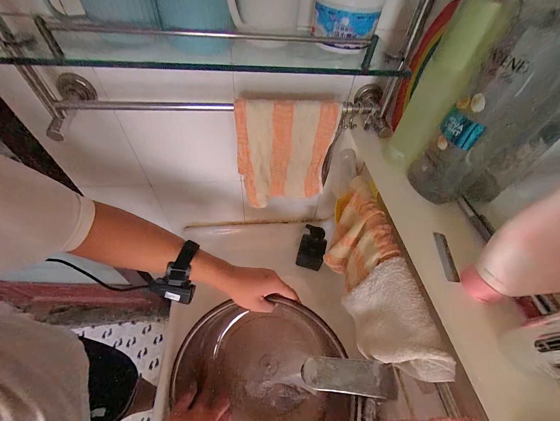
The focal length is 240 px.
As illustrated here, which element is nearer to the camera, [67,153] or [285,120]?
[285,120]

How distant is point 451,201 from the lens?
0.967 feet

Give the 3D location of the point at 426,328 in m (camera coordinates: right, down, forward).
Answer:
(0.166, 0.134, 0.276)

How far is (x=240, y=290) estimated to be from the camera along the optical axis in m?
0.418

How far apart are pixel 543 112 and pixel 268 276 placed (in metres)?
0.401

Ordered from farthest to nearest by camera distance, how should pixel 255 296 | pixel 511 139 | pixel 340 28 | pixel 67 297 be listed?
pixel 67 297 → pixel 255 296 → pixel 340 28 → pixel 511 139

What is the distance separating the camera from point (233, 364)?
1.741 ft

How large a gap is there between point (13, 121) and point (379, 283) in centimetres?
62.7

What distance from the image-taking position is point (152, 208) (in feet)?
1.980

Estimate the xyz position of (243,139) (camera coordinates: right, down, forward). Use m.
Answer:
(-0.058, -0.113, 0.389)

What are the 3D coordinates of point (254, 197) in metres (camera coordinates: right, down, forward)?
(-0.049, -0.025, 0.469)

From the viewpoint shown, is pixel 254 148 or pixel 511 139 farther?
pixel 254 148

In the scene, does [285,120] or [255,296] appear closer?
[285,120]

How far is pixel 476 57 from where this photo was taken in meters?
0.227

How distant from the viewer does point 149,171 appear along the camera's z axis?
524mm

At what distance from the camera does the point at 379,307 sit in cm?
34.4

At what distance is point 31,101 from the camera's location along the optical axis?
366mm

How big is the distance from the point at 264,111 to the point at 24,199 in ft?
1.036

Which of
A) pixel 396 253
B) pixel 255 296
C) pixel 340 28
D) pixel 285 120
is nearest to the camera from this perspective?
pixel 340 28

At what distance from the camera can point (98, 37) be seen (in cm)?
26.5

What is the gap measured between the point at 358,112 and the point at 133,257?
41.7 centimetres

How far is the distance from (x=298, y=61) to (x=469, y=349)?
1.147 feet

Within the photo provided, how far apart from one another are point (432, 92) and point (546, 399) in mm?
292
